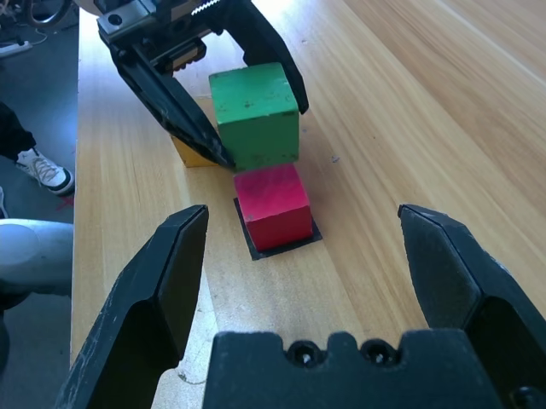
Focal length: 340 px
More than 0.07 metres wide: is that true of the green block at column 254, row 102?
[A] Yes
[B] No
B
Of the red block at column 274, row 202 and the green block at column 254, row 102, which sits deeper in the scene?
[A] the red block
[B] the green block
A
